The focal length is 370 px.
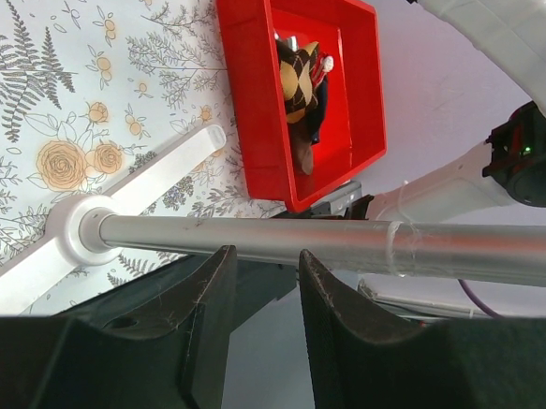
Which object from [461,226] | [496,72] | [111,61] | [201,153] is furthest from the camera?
[496,72]

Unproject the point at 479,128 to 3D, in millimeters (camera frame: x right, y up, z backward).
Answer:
(401, 147, -716)

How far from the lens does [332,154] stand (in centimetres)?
73.5

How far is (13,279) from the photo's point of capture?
9.47 inches

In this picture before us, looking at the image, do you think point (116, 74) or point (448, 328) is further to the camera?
point (116, 74)

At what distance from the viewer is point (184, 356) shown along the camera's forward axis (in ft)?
0.207

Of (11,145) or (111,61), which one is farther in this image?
(111,61)

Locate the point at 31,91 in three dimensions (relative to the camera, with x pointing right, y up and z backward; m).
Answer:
(-0.180, 0.085, -0.270)

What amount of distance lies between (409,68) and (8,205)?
29.10 inches

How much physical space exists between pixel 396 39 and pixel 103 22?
619 mm

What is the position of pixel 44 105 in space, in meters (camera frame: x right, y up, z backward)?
(-0.175, 0.076, -0.278)

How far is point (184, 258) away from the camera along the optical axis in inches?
15.95

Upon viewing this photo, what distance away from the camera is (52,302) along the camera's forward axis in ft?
0.929

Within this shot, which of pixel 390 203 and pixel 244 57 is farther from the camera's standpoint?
pixel 390 203

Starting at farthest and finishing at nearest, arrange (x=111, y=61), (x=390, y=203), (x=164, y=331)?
(x=390, y=203) → (x=111, y=61) → (x=164, y=331)

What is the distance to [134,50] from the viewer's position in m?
0.346

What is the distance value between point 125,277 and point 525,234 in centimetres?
31.3

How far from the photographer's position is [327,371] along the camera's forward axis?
0.209ft

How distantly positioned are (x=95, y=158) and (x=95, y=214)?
6.3cm

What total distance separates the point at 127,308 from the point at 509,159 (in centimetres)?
39.3

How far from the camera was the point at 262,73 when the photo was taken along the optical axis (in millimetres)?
427

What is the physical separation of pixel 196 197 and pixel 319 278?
0.329 meters

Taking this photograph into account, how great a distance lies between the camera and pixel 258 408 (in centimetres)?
53.2
